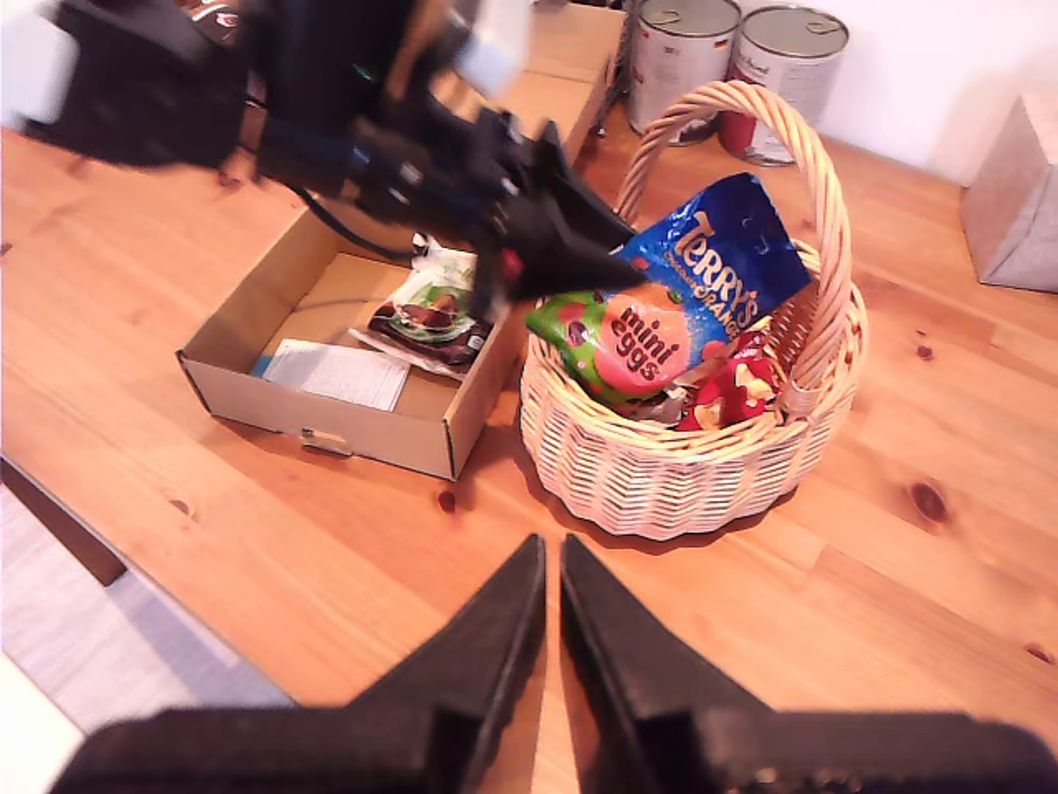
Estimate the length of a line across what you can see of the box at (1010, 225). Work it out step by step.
True span ≈ 14.1 cm
Edges: (1010, 118), (1010, 285)
Span in pixels = 285 - 118 = 167 px
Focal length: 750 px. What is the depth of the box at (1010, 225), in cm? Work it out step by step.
Distance = focal length × true span / span in pixels = 750 × 14.1 / 167 = 63.3 cm
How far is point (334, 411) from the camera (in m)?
0.490
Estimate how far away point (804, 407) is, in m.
0.397
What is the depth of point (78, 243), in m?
0.673
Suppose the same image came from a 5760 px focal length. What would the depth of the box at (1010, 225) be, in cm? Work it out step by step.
Distance = focal length × true span / span in pixels = 5760 × 14.1 / 167 = 486.3 cm
